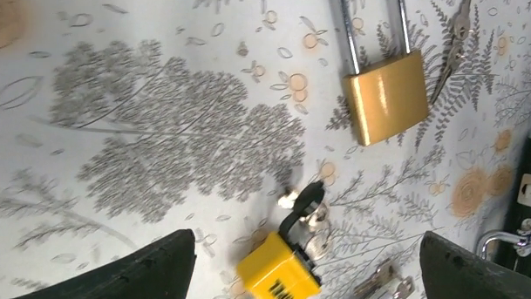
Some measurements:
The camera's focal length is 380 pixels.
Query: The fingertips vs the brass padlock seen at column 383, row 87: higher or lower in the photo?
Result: lower
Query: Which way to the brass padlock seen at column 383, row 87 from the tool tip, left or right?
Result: right
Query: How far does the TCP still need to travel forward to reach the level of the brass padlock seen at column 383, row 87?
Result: ~4 inches
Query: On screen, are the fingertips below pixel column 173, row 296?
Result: no
